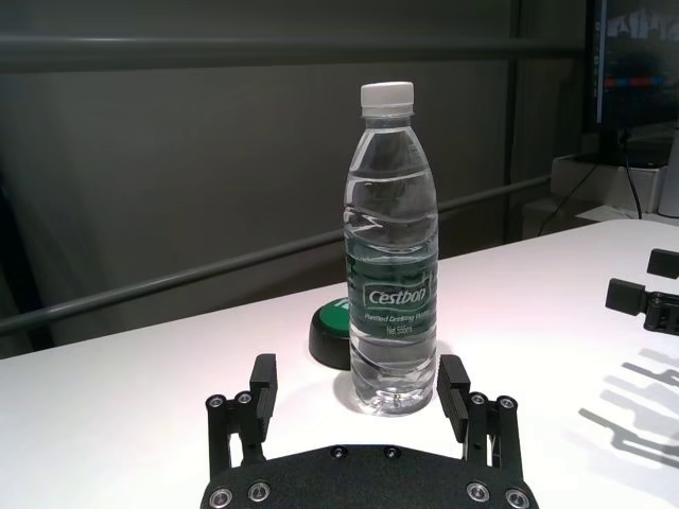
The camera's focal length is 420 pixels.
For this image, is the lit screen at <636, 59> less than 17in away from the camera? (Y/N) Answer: N
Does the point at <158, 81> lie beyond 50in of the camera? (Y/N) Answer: N
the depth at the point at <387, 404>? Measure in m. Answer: 0.306m
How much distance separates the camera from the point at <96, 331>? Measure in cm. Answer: 85.3cm
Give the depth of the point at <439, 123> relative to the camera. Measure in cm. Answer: 114.6cm
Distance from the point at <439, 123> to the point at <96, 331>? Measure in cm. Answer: 98.6cm
